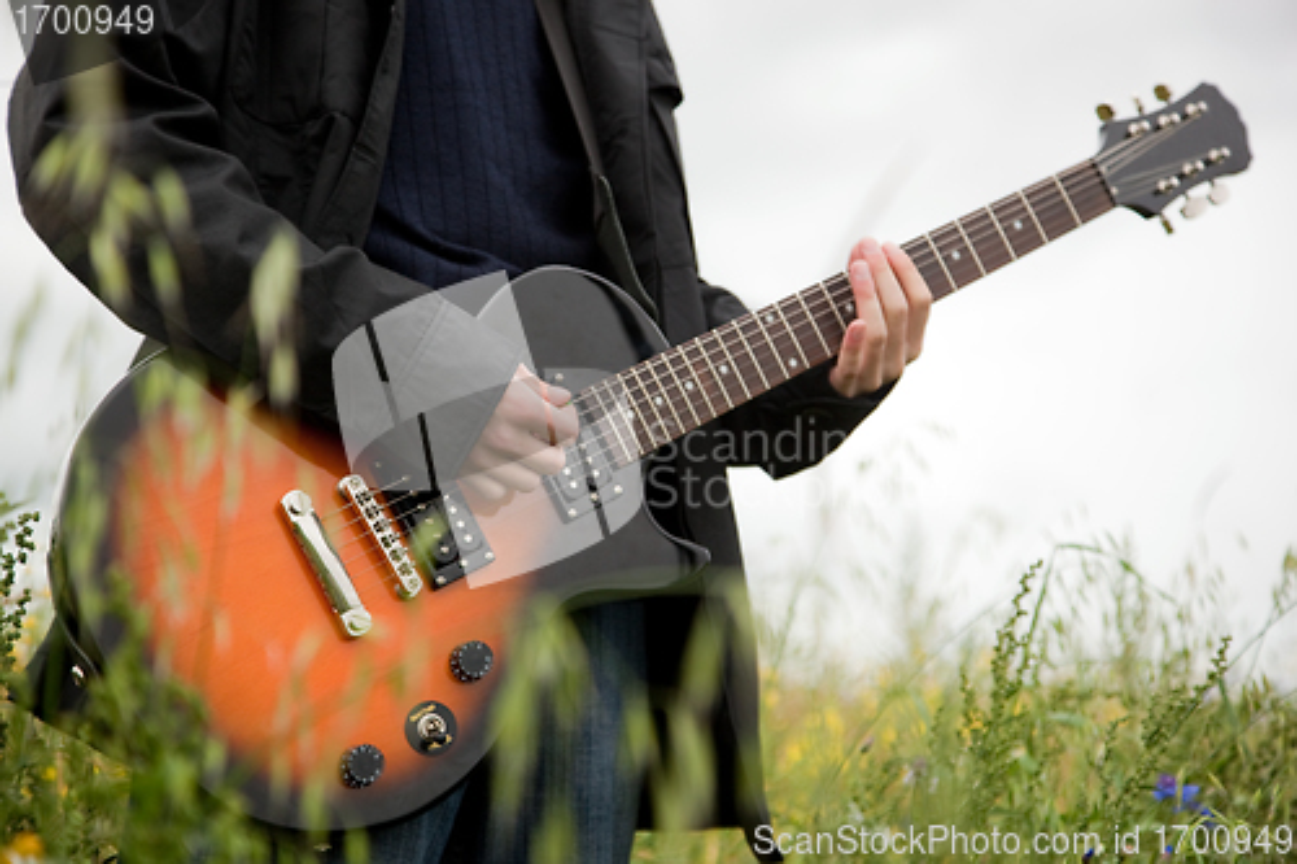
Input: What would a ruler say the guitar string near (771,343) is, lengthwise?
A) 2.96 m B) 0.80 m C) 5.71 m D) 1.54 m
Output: B)
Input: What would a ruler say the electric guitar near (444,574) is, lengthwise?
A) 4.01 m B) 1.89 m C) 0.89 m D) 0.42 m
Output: C)
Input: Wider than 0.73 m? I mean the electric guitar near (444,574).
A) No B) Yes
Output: A)
